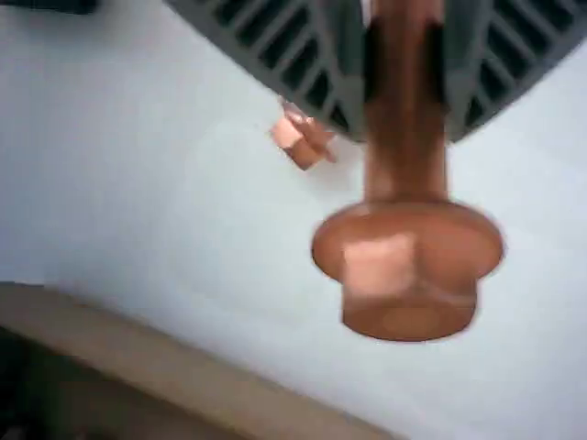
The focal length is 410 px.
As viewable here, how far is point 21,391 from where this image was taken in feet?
0.74

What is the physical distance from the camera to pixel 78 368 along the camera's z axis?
0.755 ft

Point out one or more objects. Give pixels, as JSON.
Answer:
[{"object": "held bolt", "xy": [408, 248]}]

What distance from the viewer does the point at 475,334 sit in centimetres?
27.0

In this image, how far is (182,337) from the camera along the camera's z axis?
9.30 inches

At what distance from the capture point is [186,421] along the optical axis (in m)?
0.24
